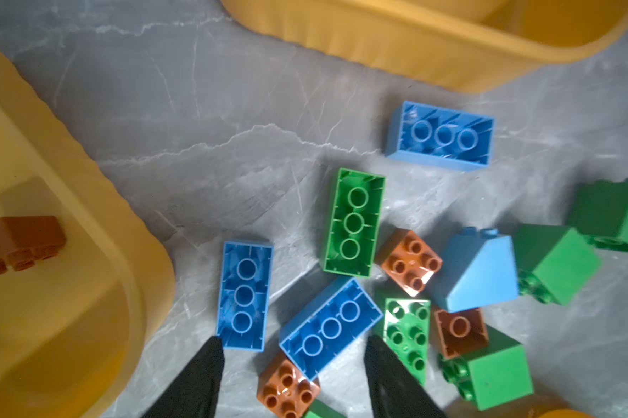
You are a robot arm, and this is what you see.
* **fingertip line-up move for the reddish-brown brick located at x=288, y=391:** 5 millimetres left; 86 millimetres down
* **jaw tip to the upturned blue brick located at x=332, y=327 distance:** 76 millimetres
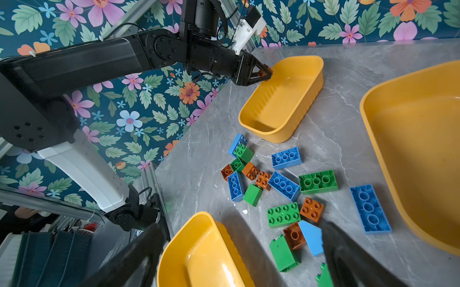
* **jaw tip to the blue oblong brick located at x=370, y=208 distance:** 260 millimetres
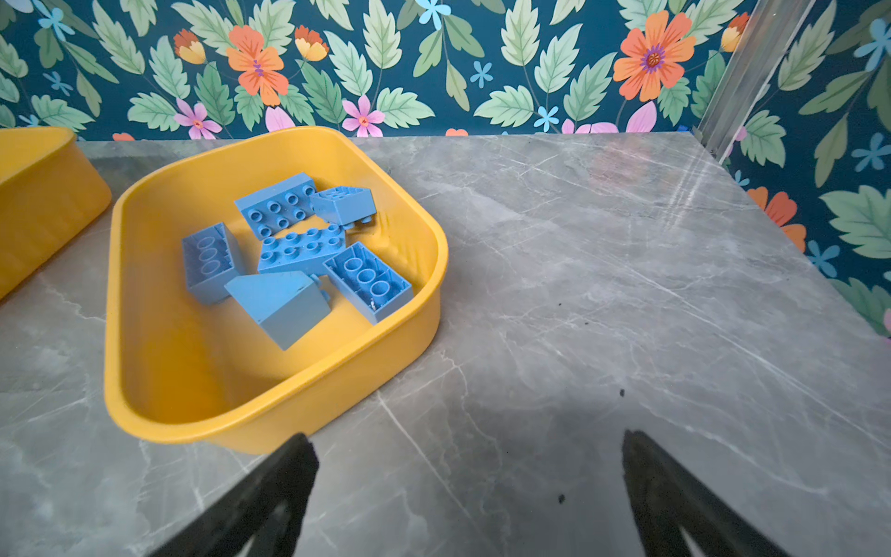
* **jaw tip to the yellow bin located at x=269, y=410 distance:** 88 millimetres
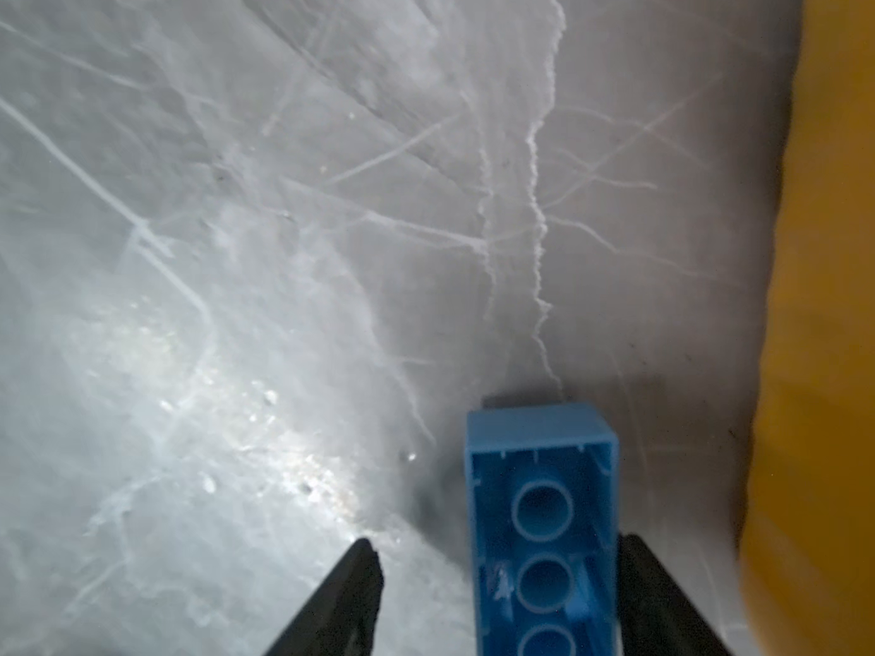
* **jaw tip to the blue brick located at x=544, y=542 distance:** 14 millimetres
